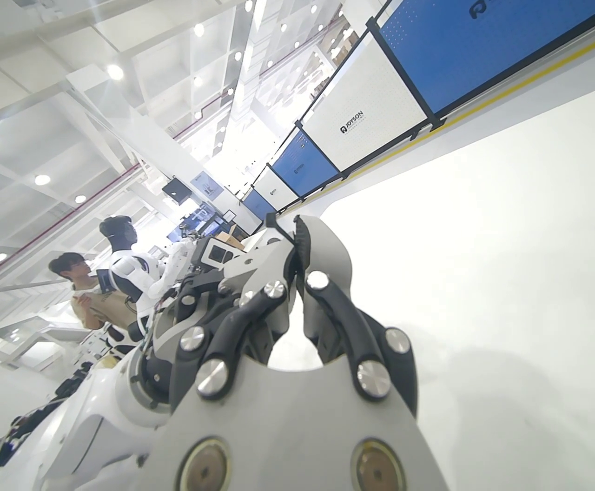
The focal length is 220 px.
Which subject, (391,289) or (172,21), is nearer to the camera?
(391,289)

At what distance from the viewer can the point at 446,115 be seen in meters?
1.928

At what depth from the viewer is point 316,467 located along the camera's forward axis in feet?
0.142

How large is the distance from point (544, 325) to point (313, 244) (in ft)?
0.593

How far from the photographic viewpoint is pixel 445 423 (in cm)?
14.9

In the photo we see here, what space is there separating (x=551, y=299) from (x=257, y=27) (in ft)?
21.933

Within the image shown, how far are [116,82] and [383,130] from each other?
4788mm

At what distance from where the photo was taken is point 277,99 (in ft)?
19.897

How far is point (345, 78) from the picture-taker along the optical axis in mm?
2196

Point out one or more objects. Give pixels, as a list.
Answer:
- thin black plastic zip tie [277, 227]

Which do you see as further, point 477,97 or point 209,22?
point 209,22

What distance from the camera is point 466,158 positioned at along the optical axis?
13.62 inches

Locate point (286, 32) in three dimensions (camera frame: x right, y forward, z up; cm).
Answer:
(-39.7, 550.3, 532.6)

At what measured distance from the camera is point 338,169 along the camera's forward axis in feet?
10.270

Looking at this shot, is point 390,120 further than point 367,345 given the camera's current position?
Yes

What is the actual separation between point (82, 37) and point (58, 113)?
4.279ft

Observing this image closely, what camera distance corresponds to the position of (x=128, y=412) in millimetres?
186

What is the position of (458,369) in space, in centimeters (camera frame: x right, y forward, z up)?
(12.4, 16.6, -10.7)
